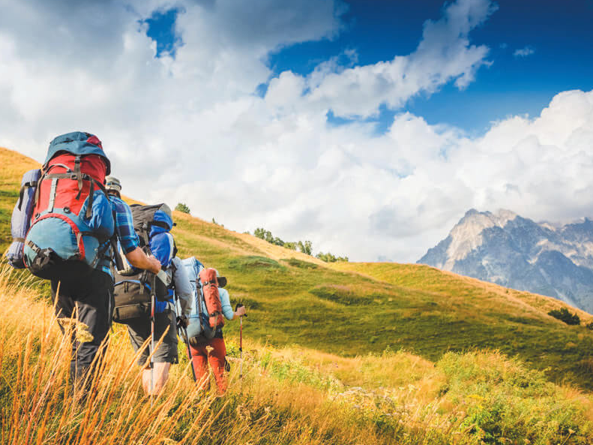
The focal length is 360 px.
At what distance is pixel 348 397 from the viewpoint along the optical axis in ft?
14.9

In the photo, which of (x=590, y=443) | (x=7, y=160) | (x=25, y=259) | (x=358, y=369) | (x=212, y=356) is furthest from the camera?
(x=7, y=160)

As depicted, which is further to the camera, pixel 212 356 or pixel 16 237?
pixel 212 356

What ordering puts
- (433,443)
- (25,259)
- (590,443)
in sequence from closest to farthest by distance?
(25,259), (433,443), (590,443)

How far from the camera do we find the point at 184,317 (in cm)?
440

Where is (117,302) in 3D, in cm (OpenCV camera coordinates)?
(-177, 79, 338)

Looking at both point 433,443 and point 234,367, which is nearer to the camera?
point 433,443

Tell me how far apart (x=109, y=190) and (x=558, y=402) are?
961cm

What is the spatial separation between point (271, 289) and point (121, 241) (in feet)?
74.6

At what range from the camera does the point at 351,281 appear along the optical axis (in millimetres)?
32745

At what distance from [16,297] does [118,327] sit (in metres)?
2.75

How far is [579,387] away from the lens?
37.7ft

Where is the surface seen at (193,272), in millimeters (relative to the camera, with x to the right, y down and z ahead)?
(-1479, 718, 5009)

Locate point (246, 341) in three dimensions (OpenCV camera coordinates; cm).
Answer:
(-154, 363, 1064)

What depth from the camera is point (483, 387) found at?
27.5 feet

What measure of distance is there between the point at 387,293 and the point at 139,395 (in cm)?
2735

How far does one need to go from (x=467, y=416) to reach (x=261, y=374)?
340cm

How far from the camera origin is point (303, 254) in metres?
57.1

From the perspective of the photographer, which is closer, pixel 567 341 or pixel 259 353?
pixel 259 353

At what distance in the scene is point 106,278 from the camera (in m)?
2.81

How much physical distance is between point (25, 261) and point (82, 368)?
944 millimetres

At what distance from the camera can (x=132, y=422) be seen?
6.50 feet

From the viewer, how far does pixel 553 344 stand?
606 inches
